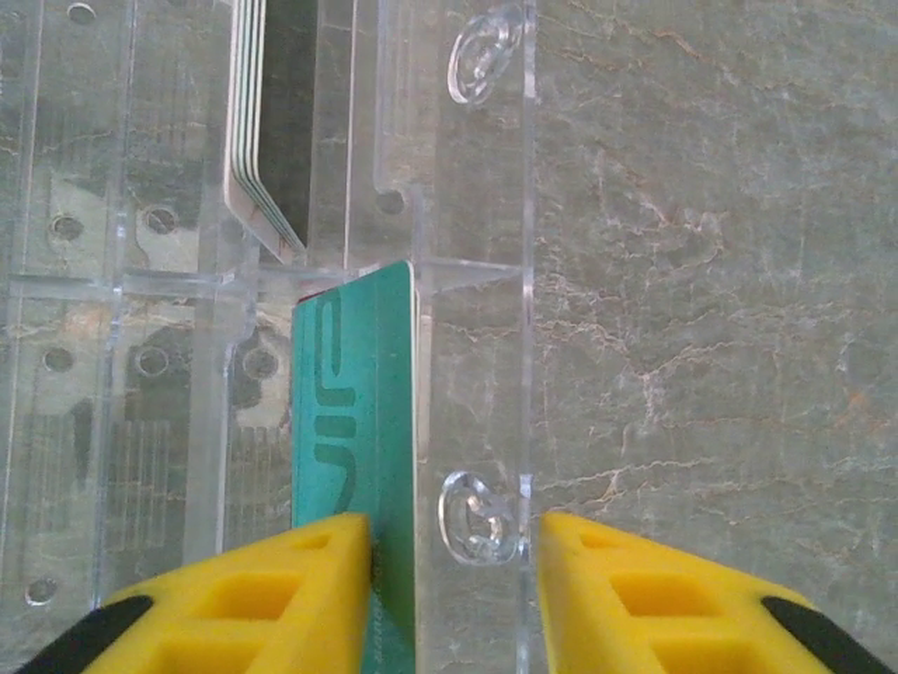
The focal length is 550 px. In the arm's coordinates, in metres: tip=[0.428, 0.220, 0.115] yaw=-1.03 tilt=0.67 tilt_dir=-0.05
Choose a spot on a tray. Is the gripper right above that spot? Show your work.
Tray: pixel (477, 211)
Spot straight below the gripper: (339, 462)
Offset right in the picture ≈ 0.051 m
Offset up in the picture ≈ 0.091 m
Picture right, in the arm's axes = (cos(yaw), sin(yaw)) = (cos(-1.03), sin(-1.03)) = (0.515, -0.857)
Picture up, in the arm's axes = (-sin(yaw), cos(yaw)) = (0.857, 0.515)
Move = offset right × picture right + offset up × picture up = 0.051 × (0.515, -0.857) + 0.091 × (0.857, 0.515) = (0.104, 0.003) m
Target = tip + move = (0.428, 0.220) + (0.104, 0.003) = (0.532, 0.223) m
Length of the move = √(0.104² + 0.003²) = 0.104 m
Lined up (within 0.02 m)? 0.104 ≥ 0.02, so no
